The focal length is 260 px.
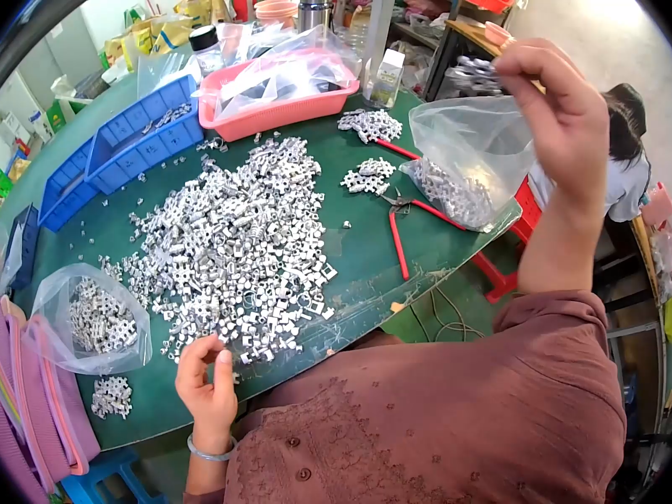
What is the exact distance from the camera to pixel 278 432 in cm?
20.0

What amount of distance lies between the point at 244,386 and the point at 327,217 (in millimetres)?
275

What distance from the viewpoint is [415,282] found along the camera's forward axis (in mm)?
364

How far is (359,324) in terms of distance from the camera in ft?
1.120

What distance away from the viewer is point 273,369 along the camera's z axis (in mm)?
311

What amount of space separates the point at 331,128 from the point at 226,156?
0.209 metres

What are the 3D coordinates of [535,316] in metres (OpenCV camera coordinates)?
(0.204, 0.066, 0.199)

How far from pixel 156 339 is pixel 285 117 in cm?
44.6

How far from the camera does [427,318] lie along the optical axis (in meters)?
1.053

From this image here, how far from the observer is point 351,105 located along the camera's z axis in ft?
1.659

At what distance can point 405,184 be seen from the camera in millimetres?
427

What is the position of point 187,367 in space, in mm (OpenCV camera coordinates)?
(-154, 120, 216)

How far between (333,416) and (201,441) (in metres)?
0.168

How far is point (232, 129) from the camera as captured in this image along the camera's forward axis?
433 millimetres

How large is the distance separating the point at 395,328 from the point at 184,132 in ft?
3.372

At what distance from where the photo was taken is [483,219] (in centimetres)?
35.5

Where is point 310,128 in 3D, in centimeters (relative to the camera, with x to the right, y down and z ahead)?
(-4.9, -23.7, 45.6)

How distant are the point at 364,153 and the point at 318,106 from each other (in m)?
0.129
